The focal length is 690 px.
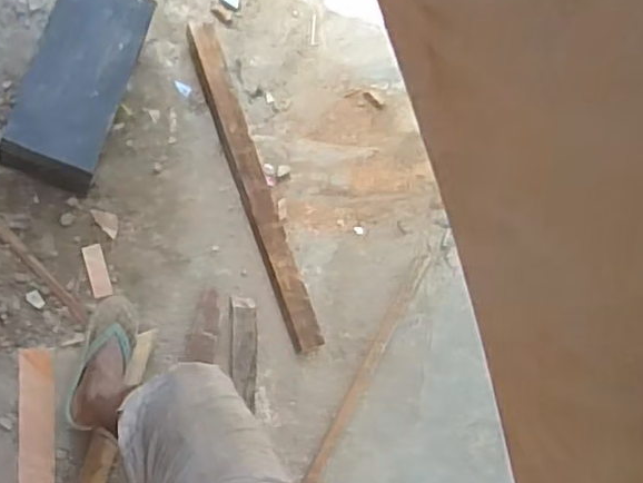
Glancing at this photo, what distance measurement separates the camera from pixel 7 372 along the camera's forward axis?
127.9 centimetres

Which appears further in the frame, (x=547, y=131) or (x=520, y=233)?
(x=520, y=233)

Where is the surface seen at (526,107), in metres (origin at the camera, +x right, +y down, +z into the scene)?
(0.173, -0.112, 0.693)

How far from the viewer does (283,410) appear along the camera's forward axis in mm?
1537

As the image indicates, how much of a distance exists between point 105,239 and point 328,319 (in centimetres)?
55.0

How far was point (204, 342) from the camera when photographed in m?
1.47

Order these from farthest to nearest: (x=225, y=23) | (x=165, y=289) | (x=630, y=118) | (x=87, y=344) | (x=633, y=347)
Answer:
(x=225, y=23), (x=165, y=289), (x=87, y=344), (x=633, y=347), (x=630, y=118)

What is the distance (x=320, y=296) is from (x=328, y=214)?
20.2 cm

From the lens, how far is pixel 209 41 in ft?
5.56

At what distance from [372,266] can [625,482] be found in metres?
0.95

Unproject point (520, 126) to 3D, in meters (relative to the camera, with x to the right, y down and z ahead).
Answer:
(0.172, -0.098, 0.710)

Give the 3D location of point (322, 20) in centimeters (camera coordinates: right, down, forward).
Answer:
(-2.2, -56.2, 195.7)

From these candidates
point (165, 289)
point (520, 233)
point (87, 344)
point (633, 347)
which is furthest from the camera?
point (165, 289)

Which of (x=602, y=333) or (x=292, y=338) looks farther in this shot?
(x=292, y=338)

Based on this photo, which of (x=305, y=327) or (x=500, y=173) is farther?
(x=305, y=327)

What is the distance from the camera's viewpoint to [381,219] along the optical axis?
1.79 m

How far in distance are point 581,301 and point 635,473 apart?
0.18 metres

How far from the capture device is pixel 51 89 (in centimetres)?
140.1

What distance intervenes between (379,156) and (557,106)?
119.7cm

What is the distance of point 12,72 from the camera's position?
1.54 m

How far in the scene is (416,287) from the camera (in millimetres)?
1676

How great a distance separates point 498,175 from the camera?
75.6 centimetres

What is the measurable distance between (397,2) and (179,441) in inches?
20.34
